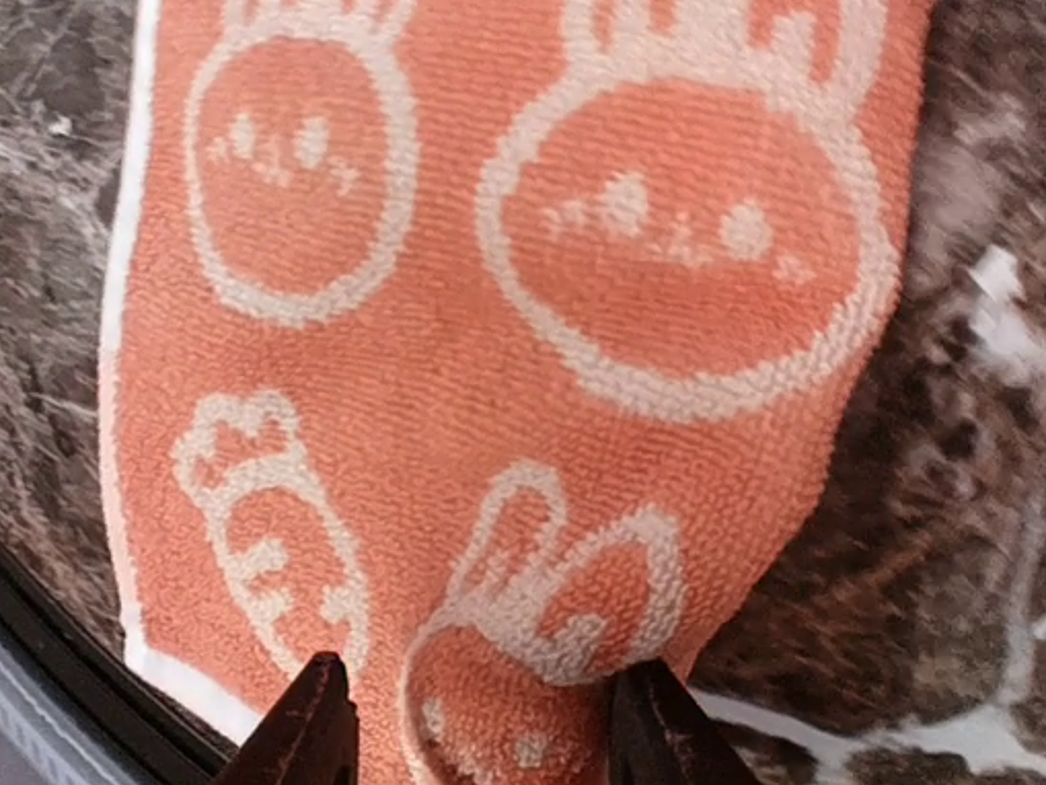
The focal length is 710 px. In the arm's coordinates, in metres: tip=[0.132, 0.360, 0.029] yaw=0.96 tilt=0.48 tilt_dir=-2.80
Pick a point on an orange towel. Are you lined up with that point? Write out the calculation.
Orange towel: pixel (510, 222)
Going straight down, the gripper lands at: (491, 673)
Error right in the picture ≈ -0.001 m
Error up in the picture ≈ 0.065 m
Picture right, in the arm's axes = (cos(yaw), sin(yaw)) = (cos(0.96), sin(0.96)) = (0.574, 0.819)
Picture up, in the arm's axes = (-sin(yaw), cos(yaw)) = (-0.819, 0.574)
Move = error right * picture right + error up * picture up = -0.001 * (0.574, 0.819) + 0.065 * (-0.819, 0.574) = (-0.054, 0.036) m
Target = tip + move = (0.132, 0.360) + (-0.054, 0.036) = (0.078, 0.396) m
Length of the move = sqrt((-0.054)^2 + 0.036^2) = 0.065 m
Lined up (within 0.02 m)? 0.065 >= 0.02, so no
